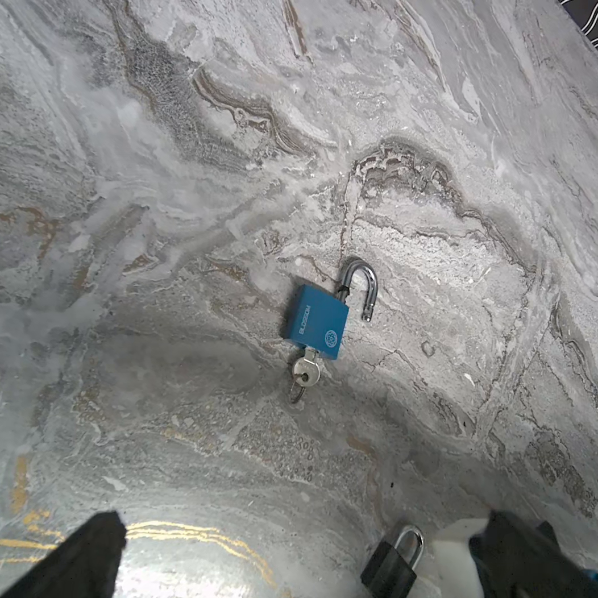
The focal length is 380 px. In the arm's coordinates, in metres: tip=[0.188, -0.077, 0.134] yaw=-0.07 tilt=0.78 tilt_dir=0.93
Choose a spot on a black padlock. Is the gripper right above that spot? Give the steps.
Black padlock: at (389, 576)
Spot straight below the gripper: (190, 458)
Offset right in the image ≈ 0.126 m
Offset up in the image ≈ -0.077 m
Image right, in the arm's axes = (cos(yaw), sin(yaw)) = (cos(-0.07), sin(-0.07)) = (0.998, -0.070)
Image up, in the arm's axes = (-sin(yaw), cos(yaw)) = (0.070, 0.998)
Move = offset right × image right + offset up × image up = 0.126 × (0.998, -0.070) + (-0.077) × (0.070, 0.998) = (0.120, -0.086) m
Target = tip + move = (0.188, -0.077) + (0.120, -0.086) = (0.308, -0.163) m
Length of the move = √(0.120² + (-0.086)²) = 0.148 m
Lined up (within 0.02 m)? 0.148 ≥ 0.02, so no
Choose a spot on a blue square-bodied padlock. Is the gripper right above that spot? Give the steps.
Blue square-bodied padlock: at (316, 328)
Spot straight below the gripper: (190, 458)
Offset right in the image ≈ 0.069 m
Offset up in the image ≈ 0.069 m
Image right, in the arm's axes = (cos(yaw), sin(yaw)) = (cos(-0.07), sin(-0.07)) = (0.998, -0.070)
Image up, in the arm's axes = (-sin(yaw), cos(yaw)) = (0.070, 0.998)
Move = offset right × image right + offset up × image up = 0.069 × (0.998, -0.070) + 0.069 × (0.070, 0.998) = (0.074, 0.064) m
Target = tip + move = (0.188, -0.077) + (0.074, 0.064) = (0.262, -0.013) m
Length of the move = √(0.074² + 0.064²) = 0.098 m
Lined up (within 0.02 m)? 0.098 ≥ 0.02, so no
